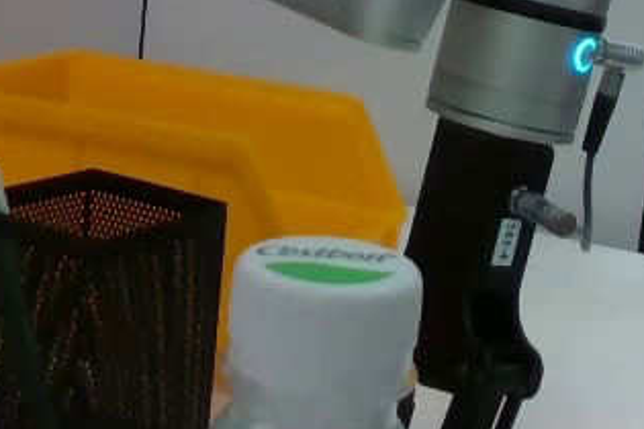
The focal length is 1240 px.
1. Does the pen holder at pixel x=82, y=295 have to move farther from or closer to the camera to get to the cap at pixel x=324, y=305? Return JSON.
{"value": "closer"}
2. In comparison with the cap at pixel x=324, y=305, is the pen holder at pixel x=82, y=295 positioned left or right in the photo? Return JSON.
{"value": "left"}
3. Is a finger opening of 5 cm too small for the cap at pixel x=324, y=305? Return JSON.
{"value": false}
